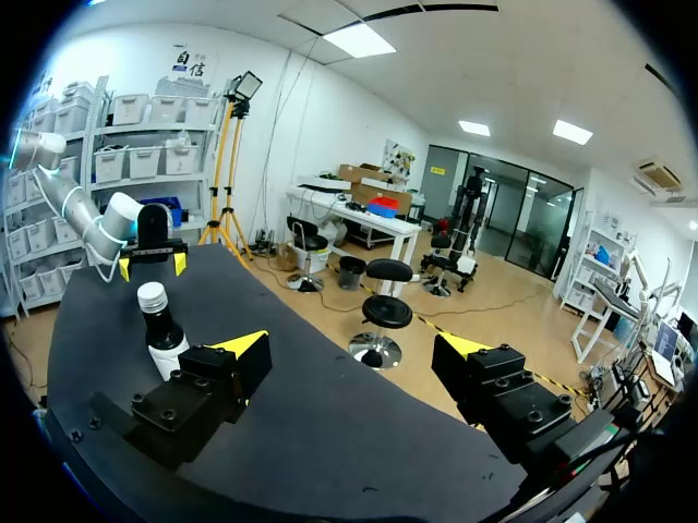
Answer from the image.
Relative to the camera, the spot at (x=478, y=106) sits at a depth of 211.8 cm.
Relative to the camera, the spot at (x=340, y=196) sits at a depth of 215.9 cm.
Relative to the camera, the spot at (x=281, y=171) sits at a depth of 230.5 cm.
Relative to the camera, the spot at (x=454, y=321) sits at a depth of 182.9 cm.
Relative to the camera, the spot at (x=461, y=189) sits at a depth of 238.1 cm.
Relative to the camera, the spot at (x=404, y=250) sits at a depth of 322.2 cm.
